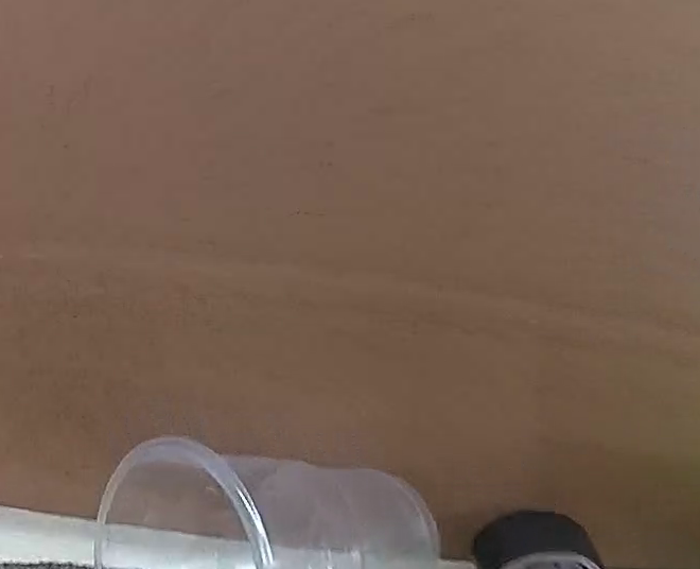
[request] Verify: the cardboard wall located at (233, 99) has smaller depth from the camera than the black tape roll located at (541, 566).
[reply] Yes.
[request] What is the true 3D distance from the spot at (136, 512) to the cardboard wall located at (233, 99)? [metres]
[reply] Roughly 0.123 metres.
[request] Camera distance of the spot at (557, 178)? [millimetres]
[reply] Roughly 208 millimetres.
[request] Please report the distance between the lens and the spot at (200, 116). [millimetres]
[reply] Roughly 197 millimetres.
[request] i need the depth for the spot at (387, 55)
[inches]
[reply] Roughly 7.6 inches.
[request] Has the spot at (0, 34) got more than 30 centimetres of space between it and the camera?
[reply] No.
